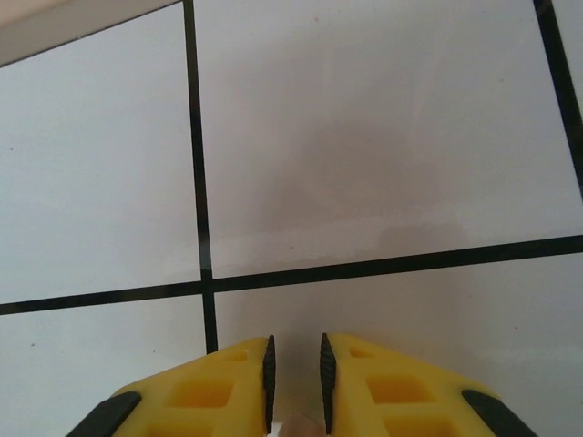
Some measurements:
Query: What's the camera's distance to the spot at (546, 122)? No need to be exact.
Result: ~9 centimeters
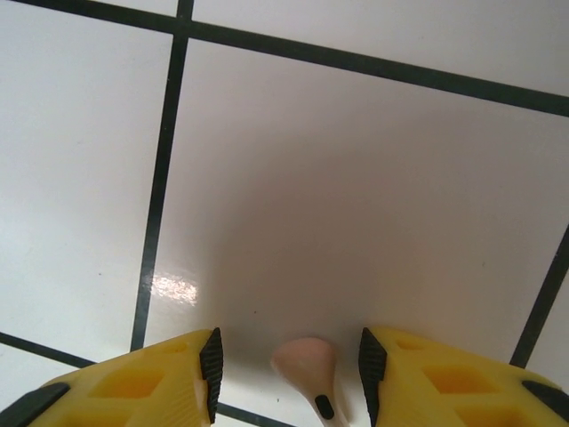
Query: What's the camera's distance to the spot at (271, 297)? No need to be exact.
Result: ~9 centimeters
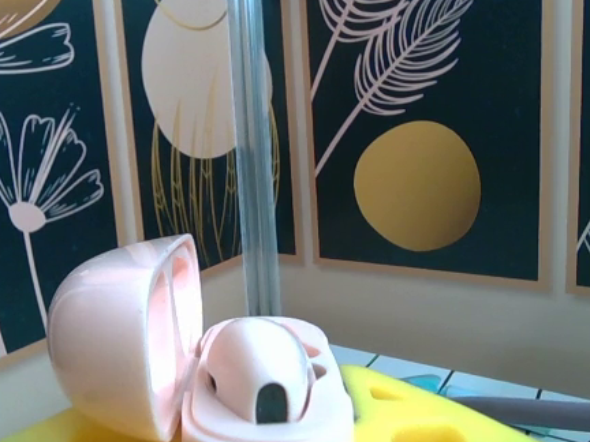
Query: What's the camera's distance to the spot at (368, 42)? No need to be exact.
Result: ~74 centimeters
